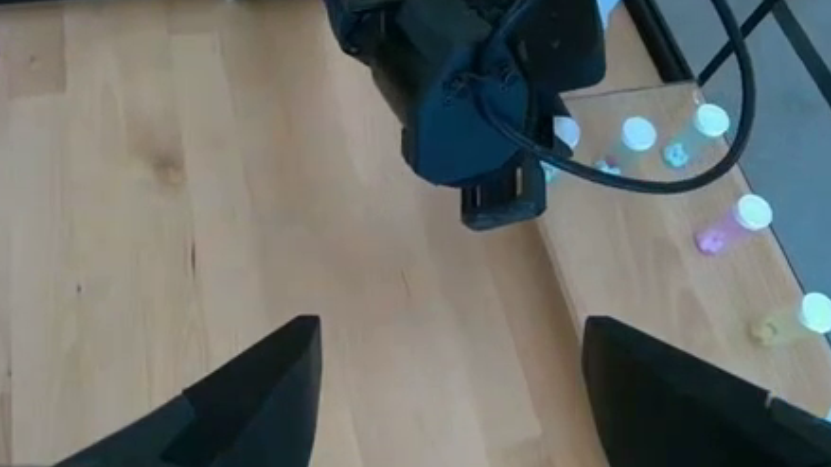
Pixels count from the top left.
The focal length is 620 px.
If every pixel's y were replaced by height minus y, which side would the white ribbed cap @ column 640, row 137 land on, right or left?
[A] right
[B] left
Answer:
[A] right
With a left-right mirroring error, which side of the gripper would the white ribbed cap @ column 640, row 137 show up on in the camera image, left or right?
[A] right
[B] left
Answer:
[B] left
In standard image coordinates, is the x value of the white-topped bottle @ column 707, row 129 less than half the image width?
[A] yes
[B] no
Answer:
[B] no
